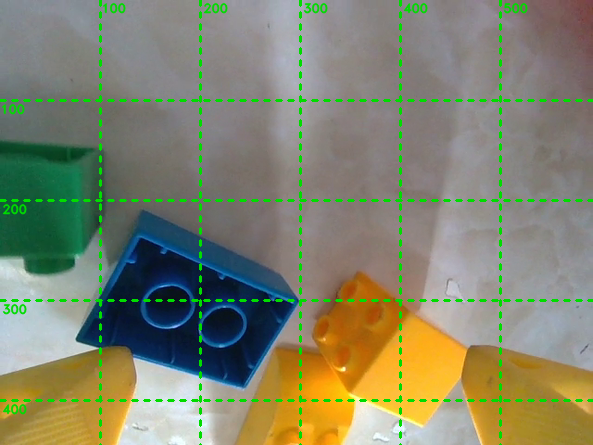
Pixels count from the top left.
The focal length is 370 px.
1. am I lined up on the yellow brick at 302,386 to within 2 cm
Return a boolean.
false
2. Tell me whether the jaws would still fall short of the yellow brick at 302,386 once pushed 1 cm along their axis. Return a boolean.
true
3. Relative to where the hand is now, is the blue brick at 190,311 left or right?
left
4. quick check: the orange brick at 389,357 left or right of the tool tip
right
